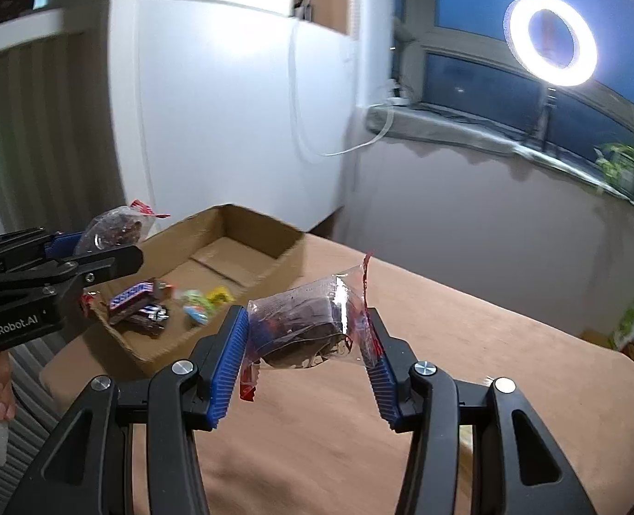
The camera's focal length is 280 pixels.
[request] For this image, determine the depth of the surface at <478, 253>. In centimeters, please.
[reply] 72.9 centimeters
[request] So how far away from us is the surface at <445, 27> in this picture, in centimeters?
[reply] 95.6 centimeters
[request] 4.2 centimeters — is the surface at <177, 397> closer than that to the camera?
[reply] no
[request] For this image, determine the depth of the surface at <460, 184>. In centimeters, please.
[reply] 68.1 centimeters
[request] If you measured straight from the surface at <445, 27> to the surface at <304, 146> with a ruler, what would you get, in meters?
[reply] 1.171 meters
